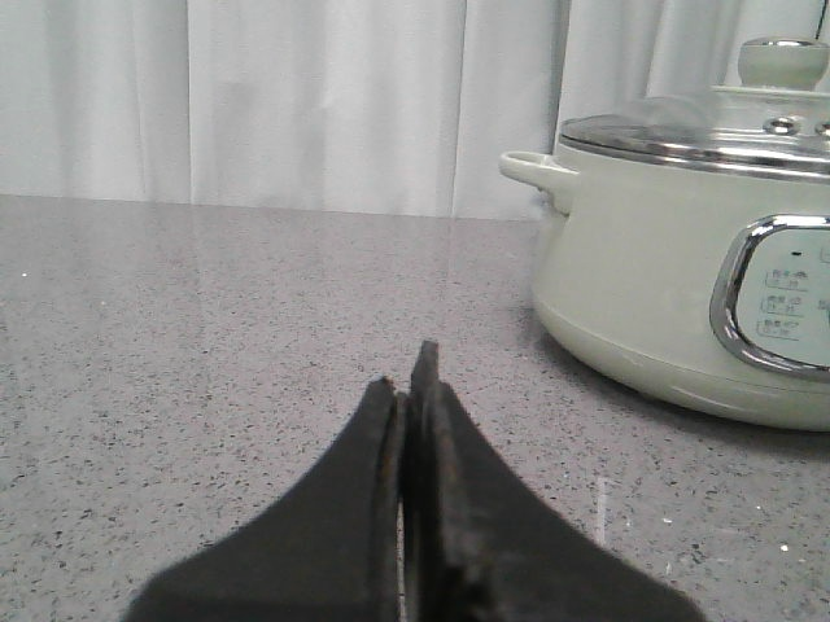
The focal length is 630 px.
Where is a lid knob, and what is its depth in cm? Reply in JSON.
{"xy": [781, 58], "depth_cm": 35.0}
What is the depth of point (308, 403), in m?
0.334
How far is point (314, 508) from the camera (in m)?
0.074
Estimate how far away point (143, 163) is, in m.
0.762
